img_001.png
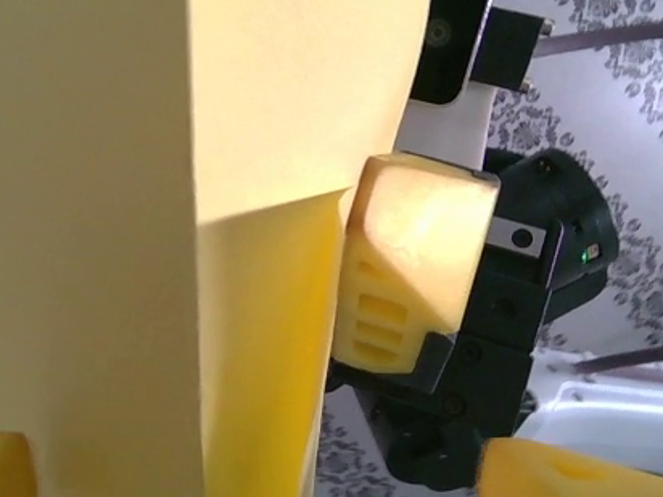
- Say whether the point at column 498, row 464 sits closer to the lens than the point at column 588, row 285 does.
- Yes
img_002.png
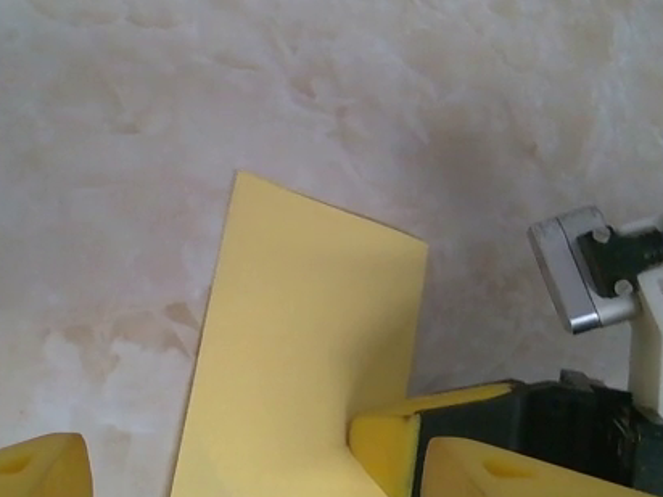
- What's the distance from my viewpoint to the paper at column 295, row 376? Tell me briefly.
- 25 cm or so.
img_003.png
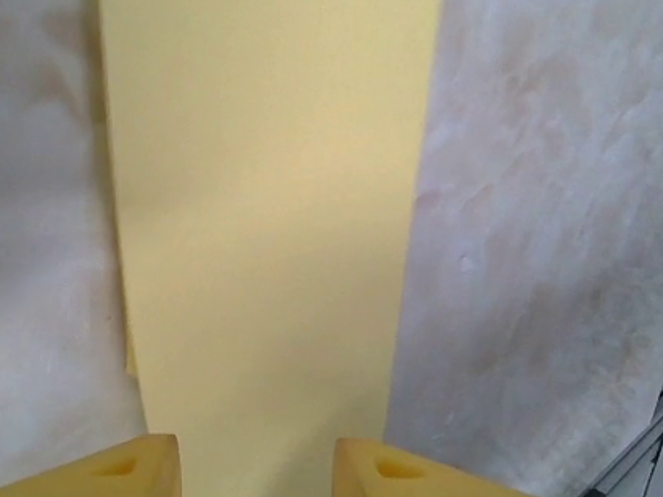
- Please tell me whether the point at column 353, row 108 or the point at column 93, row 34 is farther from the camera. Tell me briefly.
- Looks like the point at column 353, row 108.
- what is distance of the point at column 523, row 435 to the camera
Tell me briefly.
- I'd say 36 cm.
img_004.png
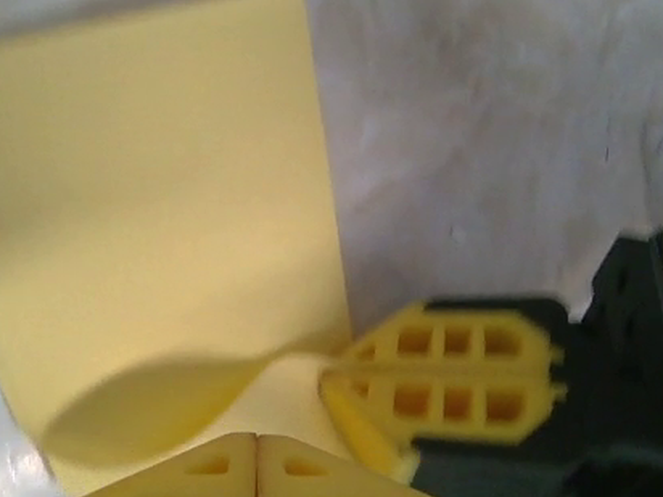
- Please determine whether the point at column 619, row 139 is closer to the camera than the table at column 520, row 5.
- No
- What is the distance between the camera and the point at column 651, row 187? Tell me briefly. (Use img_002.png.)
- 44 cm from the camera.
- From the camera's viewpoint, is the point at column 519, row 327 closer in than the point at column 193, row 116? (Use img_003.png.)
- No
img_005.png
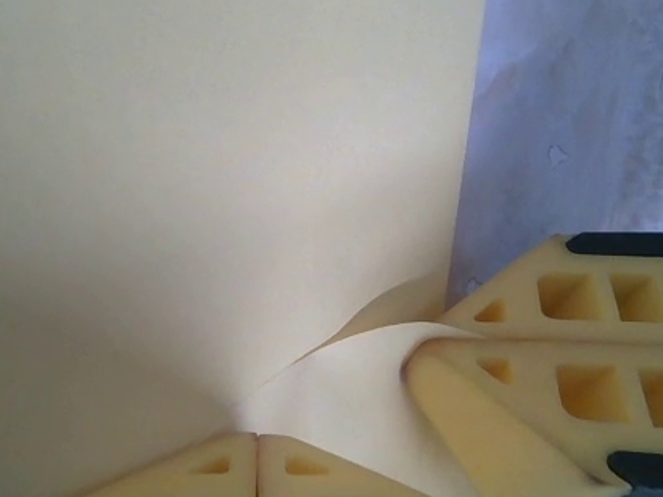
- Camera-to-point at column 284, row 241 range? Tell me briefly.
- Close to 9 cm.
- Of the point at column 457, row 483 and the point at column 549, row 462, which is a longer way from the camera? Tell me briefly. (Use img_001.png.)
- The point at column 457, row 483 is the farther one.
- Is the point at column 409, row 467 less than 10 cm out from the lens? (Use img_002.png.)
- No
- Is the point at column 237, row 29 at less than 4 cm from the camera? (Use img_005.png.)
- No
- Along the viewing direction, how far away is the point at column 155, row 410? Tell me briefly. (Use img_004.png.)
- 16 cm.
